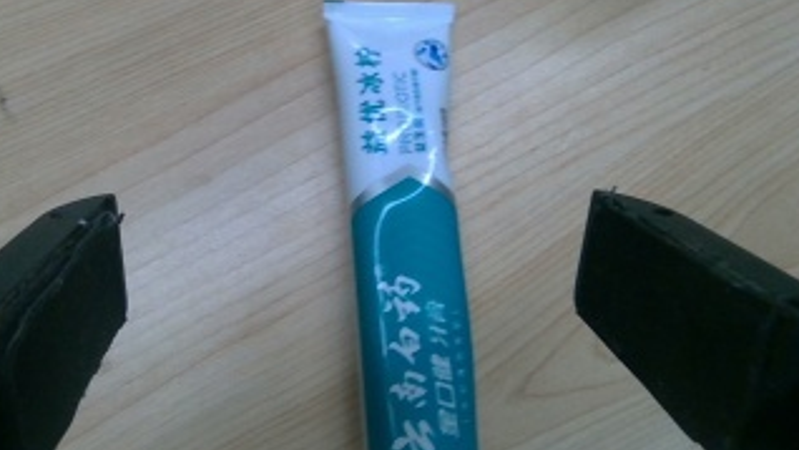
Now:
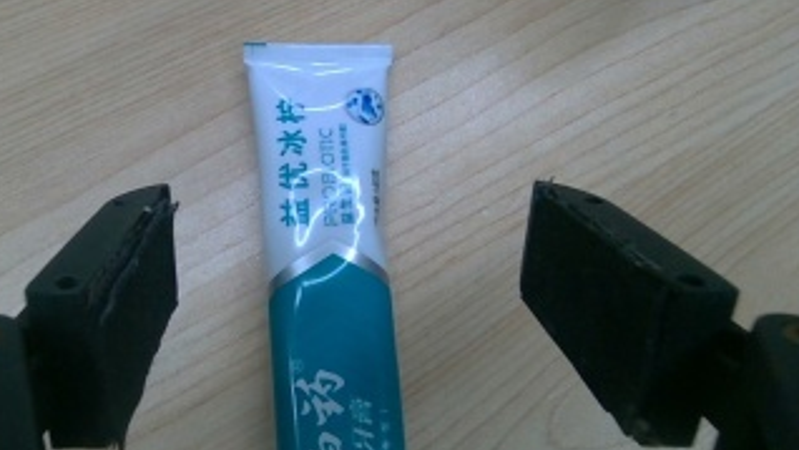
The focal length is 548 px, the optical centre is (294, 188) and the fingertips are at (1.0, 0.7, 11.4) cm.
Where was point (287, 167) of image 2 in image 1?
[367, 103]
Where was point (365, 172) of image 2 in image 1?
[434, 109]
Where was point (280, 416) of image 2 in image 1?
[364, 315]
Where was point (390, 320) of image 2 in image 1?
[457, 235]
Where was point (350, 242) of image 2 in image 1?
[424, 167]
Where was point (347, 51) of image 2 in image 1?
[415, 8]
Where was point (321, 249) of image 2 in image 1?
[399, 173]
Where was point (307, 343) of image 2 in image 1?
[389, 252]
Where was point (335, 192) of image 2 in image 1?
[409, 125]
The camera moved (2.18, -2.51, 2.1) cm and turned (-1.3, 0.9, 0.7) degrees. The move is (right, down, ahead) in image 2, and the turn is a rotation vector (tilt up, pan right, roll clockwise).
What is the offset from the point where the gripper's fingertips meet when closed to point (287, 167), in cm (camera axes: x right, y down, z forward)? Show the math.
Match in image 1: (367, 103)
Lens distortion: small
With the camera's turn undone = (367, 103) rotated by (1.3, -0.9, -0.7) degrees = (357, 90)
Parallax in y = 90 - 167 = -77 px
Pixels from centre = 90 - 188 = -98 px
Depth = (focal length · move down - pixels from centre · move ahead) / parallax = (548 · (-2.51) - (-98) · 2.1) / (-77) = (-1375.48 - (-205.8)) / (-77) = -1169.68 / (-77) = 15.2 cm
Right of the camera = (x - centre x) · depth / focal length = (287 - 294) · 15.2 / 548 = -0.2 cm
Down from the camera = (y - centre y) · depth / focal length = (167 - 188) · 15.2 / 548 = -0.6 cm
Offset = (right, down, depth) - fingertips = (-0.2, -0.6, 15.2) - (1.0, 0.7, 11.4) = (-1.2, -1.3, 3.8) cm
Between the fingers? no
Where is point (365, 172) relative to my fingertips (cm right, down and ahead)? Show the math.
Match in image 1: (434, 109)
Lens distortion: small
With the camera's turn undone = (434, 109) rotated by (1.3, -0.9, -0.7) degrees = (424, 95)
Parallax in y = 95 - 172 = -77 px
Pixels from centre = 95 - 188 = -93 px
Depth = (focal length · move down - pixels from centre · move ahead) / parallax = (548 · (-2.51) - (-93) · 2.1) / (-77) = (-1375.48 - (-195.3)) / (-77) = -1180.18 / (-77) = 15.3 cm
Right of the camera = (x - centre x) · depth / focal length = (365 - 294) · 15.3 / 548 = 2.0 cm
Down from the camera = (y - centre y) · depth / focal length = (172 - 188) · 15.3 / 548 = -0.4 cm
Offset = (right, down, depth) - fingertips = (2.0, -0.4, 15.3) - (1.0, 0.7, 11.4) = (1.0, -1.1, 3.9) cm
Between the fingers? no
